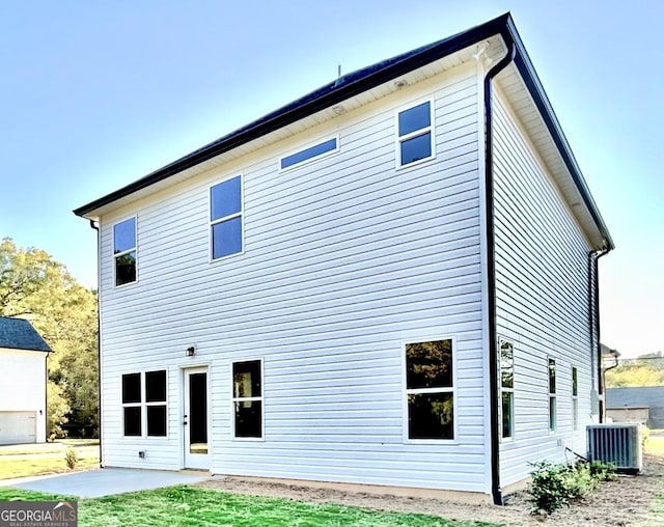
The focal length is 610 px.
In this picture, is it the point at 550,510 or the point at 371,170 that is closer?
the point at 550,510

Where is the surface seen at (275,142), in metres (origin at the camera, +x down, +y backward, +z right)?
(-1.94, -9.85, -0.91)

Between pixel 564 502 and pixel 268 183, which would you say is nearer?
pixel 564 502

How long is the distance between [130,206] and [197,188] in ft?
7.10

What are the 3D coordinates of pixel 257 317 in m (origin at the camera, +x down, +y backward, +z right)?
(0.87, -9.81, -1.18)

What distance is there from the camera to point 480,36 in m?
6.98

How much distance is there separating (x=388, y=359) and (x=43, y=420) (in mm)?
26108

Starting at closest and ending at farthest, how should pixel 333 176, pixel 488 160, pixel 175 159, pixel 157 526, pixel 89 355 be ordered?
pixel 157 526, pixel 488 160, pixel 333 176, pixel 175 159, pixel 89 355

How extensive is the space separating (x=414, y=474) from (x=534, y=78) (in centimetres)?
537

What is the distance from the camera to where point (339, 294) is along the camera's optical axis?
870 cm

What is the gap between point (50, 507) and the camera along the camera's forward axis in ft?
24.3

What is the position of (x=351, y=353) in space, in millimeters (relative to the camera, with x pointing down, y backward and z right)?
(1234, -8453, 264)

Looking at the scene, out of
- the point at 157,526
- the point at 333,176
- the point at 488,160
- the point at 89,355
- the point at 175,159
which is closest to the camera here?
the point at 157,526

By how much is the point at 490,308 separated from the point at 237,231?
4829mm

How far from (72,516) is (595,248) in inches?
568

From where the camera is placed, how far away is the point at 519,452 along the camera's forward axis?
26.3 feet

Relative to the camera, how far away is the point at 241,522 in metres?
6.26

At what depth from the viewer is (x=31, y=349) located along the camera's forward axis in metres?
29.0

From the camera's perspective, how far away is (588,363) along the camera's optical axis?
15039 millimetres

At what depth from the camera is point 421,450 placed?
24.8 ft

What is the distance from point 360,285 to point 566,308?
231 inches

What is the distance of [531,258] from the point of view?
31.0ft

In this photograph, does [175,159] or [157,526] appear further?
[175,159]
